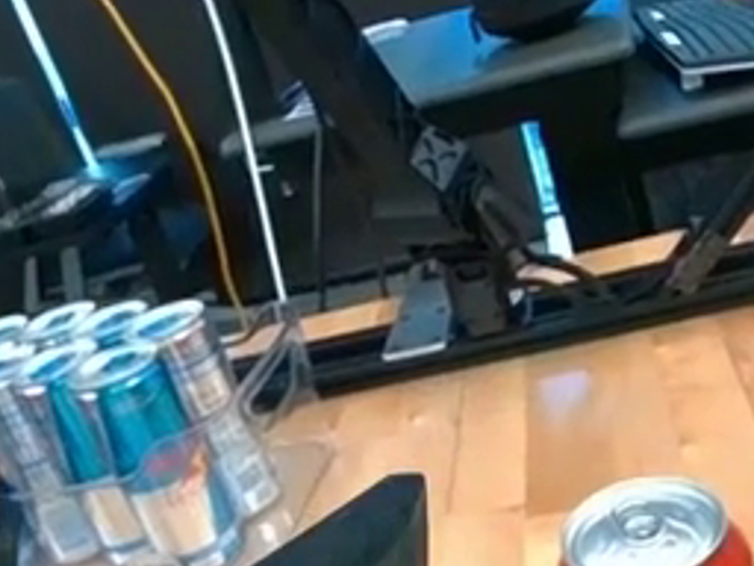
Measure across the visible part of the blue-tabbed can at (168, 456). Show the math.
Actual size ≈ 4.9 cm
Edge pixels: (123, 480), (202, 440)
Size in pixels = √((202 - 123)² + (480 - 440)²) = 89 px
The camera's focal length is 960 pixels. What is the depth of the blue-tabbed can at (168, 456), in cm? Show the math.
Depth = focal length · actual size / size in pixels = 960 · 4.9 / 89 = 52.9 cm
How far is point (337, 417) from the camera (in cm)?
71.6
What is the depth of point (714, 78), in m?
1.04
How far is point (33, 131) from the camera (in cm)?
303.9
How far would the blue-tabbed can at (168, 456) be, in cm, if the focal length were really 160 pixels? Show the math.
Depth = focal length · actual size / size in pixels = 160 · 4.9 / 89 = 8.8 cm
